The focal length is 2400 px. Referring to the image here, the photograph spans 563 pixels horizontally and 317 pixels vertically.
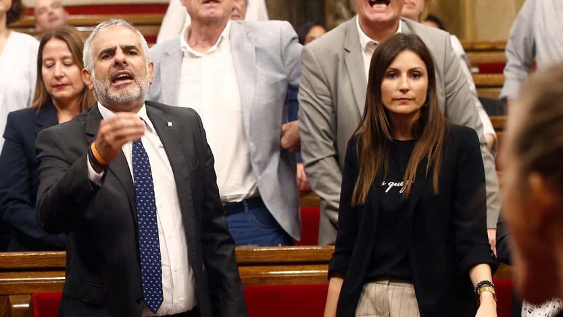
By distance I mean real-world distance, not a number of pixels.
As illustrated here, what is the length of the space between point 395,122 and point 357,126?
1008 mm

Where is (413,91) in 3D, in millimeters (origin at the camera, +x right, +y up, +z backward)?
(354, 180, -6442)

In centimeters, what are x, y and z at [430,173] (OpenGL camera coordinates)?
(38, -4, -612)

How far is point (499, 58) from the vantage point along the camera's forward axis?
14509 millimetres

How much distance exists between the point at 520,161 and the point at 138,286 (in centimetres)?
374

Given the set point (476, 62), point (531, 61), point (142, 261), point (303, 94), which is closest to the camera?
point (142, 261)

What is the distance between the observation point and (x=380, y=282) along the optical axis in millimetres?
6112

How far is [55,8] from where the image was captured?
1261 cm

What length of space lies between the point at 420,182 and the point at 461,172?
0.39 feet

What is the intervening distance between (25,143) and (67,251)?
1.94m

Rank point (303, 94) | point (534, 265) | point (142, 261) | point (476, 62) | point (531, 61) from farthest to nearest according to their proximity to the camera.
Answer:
point (476, 62) > point (531, 61) > point (303, 94) > point (142, 261) > point (534, 265)

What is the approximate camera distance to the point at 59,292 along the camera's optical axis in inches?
270

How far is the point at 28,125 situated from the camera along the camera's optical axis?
25.6ft

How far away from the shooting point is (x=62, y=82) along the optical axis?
7.96 meters

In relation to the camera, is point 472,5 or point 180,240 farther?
point 472,5

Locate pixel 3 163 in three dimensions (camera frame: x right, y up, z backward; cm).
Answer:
(-89, -2, -772)

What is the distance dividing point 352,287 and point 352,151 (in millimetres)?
467

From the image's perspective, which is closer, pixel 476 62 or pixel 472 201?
pixel 472 201

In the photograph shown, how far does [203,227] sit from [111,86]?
428 mm

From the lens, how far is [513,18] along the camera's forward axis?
1648 cm

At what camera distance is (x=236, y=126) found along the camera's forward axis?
26.0 feet

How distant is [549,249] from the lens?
2022mm
